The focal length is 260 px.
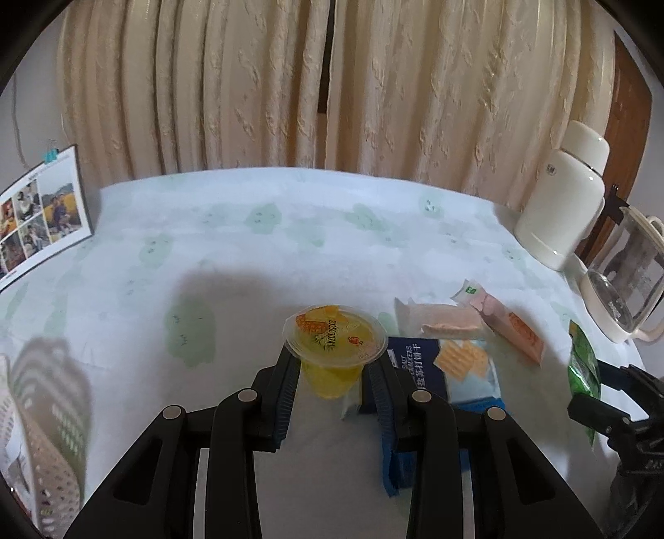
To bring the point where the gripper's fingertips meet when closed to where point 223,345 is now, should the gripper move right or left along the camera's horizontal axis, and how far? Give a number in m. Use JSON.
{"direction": "left", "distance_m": 0.080}

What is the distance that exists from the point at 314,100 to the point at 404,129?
1.016 ft

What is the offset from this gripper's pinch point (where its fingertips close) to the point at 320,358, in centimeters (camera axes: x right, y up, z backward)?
(-0.5, 0.4, 3.3)

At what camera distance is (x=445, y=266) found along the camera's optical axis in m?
0.263

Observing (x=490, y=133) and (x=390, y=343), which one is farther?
(x=490, y=133)

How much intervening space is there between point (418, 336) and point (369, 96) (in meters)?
0.627

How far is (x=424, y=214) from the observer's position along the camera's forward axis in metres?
0.342

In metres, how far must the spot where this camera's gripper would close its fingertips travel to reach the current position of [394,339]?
0.062

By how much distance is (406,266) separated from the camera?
255 mm

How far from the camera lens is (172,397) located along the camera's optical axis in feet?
0.441

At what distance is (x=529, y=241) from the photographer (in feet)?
1.056

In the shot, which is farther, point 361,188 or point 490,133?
point 490,133

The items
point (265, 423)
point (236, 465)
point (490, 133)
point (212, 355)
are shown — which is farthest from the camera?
point (490, 133)

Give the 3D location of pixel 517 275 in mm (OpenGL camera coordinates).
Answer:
(244, 6, -274)

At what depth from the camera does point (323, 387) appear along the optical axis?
0.105m

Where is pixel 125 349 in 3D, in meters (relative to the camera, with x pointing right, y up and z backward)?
(-0.166, -0.055, -0.149)

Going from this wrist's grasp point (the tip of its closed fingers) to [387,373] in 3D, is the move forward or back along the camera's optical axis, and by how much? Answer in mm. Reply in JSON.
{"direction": "back", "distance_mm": 42}

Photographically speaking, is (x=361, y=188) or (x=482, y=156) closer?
(x=361, y=188)

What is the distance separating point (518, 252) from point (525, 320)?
0.150 metres

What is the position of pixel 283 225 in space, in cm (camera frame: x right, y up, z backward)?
(-5.5, 6.3, -28.1)

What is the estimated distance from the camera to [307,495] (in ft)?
0.347

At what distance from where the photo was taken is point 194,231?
0.855ft

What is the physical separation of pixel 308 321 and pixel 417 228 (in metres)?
0.248

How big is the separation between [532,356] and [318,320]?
8.59 inches

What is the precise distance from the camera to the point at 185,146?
0.603 m

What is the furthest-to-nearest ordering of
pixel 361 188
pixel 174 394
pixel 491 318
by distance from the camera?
pixel 361 188, pixel 491 318, pixel 174 394

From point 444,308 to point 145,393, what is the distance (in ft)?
0.796
